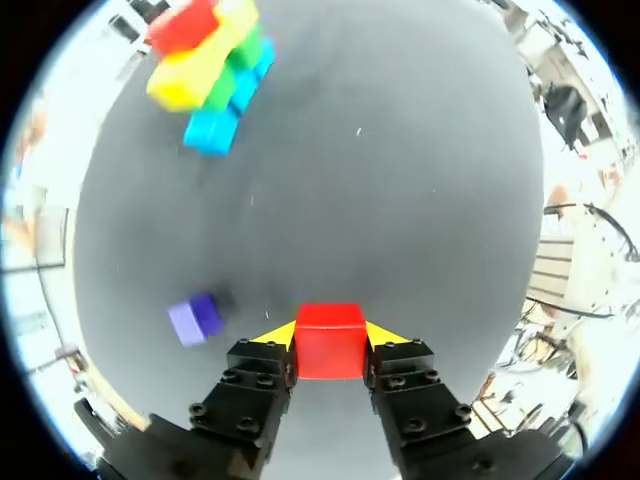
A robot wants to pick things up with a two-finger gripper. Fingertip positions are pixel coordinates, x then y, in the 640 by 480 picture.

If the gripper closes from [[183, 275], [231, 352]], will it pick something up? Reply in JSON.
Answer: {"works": true}

